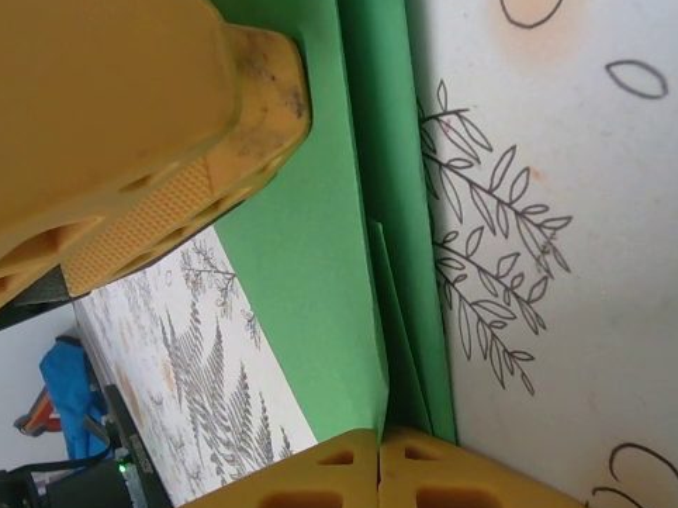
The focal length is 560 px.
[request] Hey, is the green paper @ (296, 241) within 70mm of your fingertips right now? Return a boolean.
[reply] True
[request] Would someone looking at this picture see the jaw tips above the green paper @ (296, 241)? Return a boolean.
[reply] False
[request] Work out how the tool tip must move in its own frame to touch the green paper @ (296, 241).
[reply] Left by 16mm, up by 29mm, forward by 25mm
